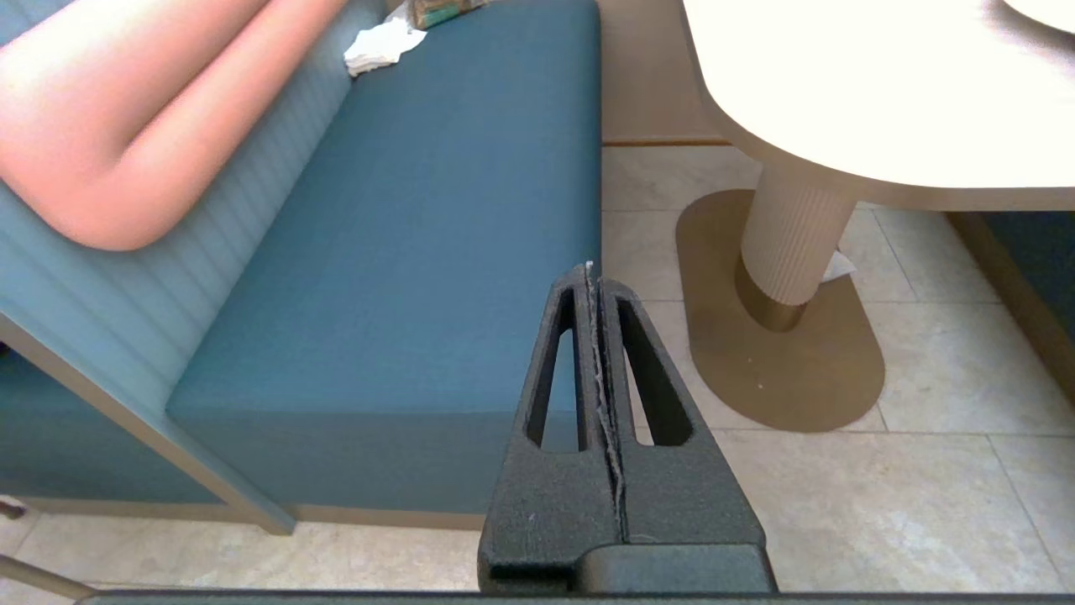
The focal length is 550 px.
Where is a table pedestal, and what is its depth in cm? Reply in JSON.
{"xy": [785, 351], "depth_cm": 111.8}
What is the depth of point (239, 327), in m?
0.672
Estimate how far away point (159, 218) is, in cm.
55.5
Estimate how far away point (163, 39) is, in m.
0.548
